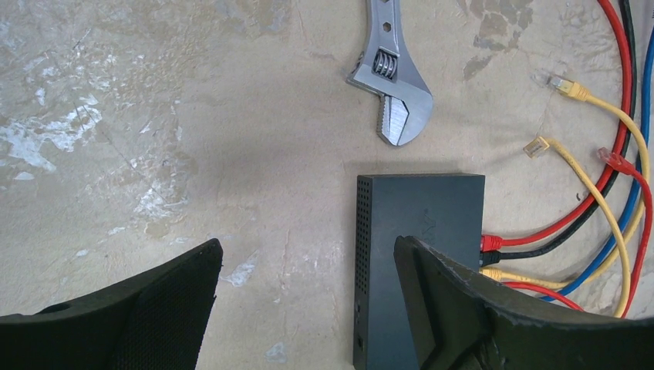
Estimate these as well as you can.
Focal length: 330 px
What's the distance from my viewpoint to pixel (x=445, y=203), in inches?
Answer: 9.9 inches
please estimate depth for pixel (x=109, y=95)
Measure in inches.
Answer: 7.6 inches
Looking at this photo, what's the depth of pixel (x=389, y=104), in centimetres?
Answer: 24.1 centimetres
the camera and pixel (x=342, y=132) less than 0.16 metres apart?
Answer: Nope
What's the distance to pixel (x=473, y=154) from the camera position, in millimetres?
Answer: 286 millimetres
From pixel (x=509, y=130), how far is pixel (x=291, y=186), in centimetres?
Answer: 20.3 centimetres
